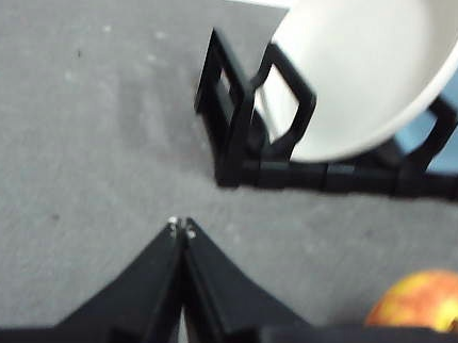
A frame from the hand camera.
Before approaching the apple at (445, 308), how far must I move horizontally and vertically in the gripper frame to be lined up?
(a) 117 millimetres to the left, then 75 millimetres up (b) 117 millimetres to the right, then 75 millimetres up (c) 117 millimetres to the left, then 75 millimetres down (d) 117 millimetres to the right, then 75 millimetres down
(d) 117 millimetres to the right, then 75 millimetres down
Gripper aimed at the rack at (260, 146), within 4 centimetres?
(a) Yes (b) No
(b) No
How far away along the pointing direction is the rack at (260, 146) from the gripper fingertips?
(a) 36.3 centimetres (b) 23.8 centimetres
(b) 23.8 centimetres
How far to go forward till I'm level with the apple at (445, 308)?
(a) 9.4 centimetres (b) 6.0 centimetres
(b) 6.0 centimetres
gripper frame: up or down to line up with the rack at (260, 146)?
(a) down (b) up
(a) down
